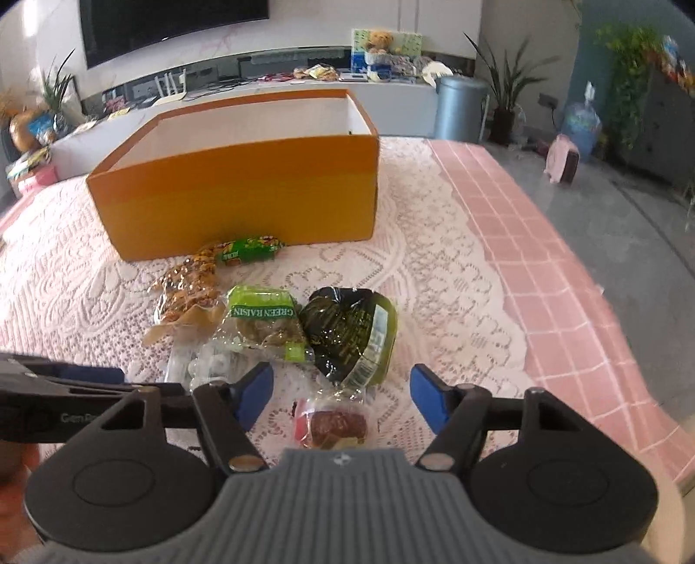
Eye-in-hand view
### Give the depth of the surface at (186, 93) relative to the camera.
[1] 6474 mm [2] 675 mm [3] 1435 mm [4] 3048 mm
3

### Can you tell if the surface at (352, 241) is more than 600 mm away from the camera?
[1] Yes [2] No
2

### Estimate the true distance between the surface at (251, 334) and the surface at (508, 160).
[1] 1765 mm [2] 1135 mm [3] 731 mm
1

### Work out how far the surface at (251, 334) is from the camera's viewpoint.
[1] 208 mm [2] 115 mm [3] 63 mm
1

